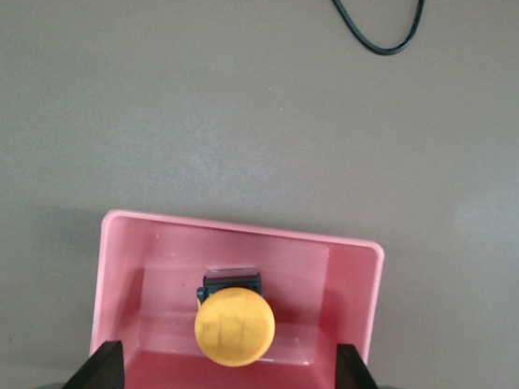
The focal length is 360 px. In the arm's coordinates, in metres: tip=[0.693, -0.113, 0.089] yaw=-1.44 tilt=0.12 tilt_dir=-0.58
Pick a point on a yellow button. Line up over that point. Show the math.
Yellow button: pixel (234, 326)
Spot straight below the gripper: (232, 345)
Offset right in the picture ≈ 0.001 m
Offset up in the picture ≈ 0.009 m
Picture right, in the arm's axes = (cos(yaw), sin(yaw)) = (cos(-1.44), sin(-1.44)) = (0.130, -0.991)
Picture up, in the arm's axes = (-sin(yaw), cos(yaw)) = (0.991, 0.130)
Move = offset right × picture right + offset up × picture up = 0.001 × (0.130, -0.991) + 0.009 × (0.991, 0.130) = (0.009, 0.000) m
Goal = tip + move = (0.693, -0.113) + (0.009, 0.000) = (0.702, -0.113) m
Distance to move = √(0.009² + 0.000²) = 0.009 m
Lined up before moving (within 0.02 m)? 0.009 < 0.02, so yes
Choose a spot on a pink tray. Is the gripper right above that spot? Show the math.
Pink tray: pixel (320, 278)
Spot straight below the gripper: (232, 345)
Offset right in the picture ≈ 0.065 m
Offset up in the picture ≈ 0.016 m
Picture right, in the arm's axes = (cos(yaw), sin(yaw)) = (cos(-1.44), sin(-1.44)) = (0.130, -0.991)
Picture up, in the arm's axes = (-sin(yaw), cos(yaw)) = (0.991, 0.130)
Move = offset right × picture right + offset up × picture up = 0.065 × (0.130, -0.991) + 0.016 × (0.991, 0.130) = (0.024, -0.062) m
Goal = tip + move = (0.693, -0.113) + (0.024, -0.062) = (0.717, -0.175) m
Distance to move = √(0.024² + (-0.062)²) = 0.066 m
Lined up (within 0.02 m)? 0.066 ≥ 0.02, so no
